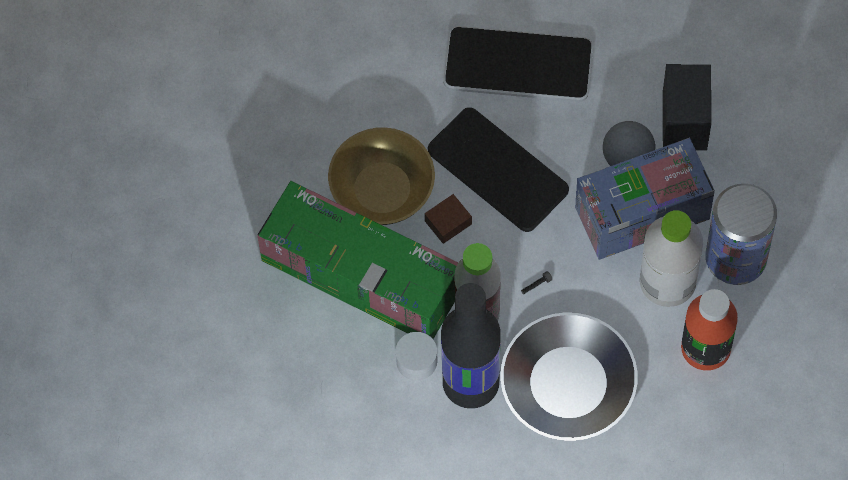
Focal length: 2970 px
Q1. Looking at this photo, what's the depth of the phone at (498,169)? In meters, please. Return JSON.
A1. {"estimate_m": 3.21}

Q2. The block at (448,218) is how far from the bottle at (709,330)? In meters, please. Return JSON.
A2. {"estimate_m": 0.32}

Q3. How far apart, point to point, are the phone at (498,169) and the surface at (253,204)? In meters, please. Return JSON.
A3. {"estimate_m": 0.27}

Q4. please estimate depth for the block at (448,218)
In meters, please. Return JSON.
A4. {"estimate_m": 3.17}

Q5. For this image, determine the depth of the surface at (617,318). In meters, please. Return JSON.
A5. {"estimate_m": 3.14}

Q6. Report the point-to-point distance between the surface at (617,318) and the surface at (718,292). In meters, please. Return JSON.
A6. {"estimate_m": 0.16}

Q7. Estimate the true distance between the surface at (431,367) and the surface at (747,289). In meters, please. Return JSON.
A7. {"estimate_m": 0.35}

